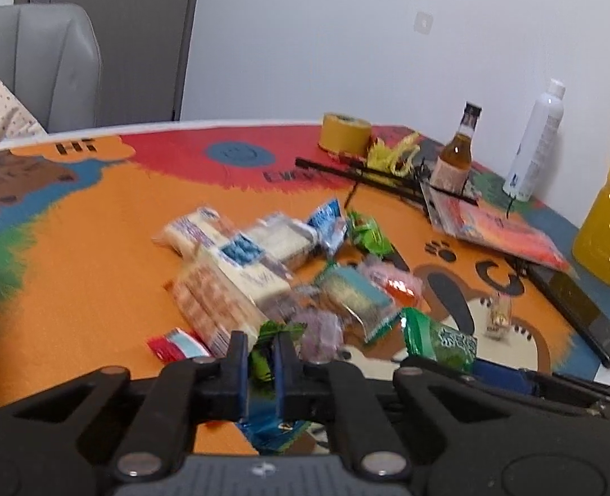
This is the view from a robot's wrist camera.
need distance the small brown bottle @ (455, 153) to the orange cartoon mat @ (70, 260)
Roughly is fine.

~516mm

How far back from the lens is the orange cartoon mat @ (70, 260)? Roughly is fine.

~301mm

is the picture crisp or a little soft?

a little soft and grainy

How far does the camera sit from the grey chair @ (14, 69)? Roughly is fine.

~808mm

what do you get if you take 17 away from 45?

28

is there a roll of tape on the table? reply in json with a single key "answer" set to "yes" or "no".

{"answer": "yes"}

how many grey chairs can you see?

there's one grey chair.

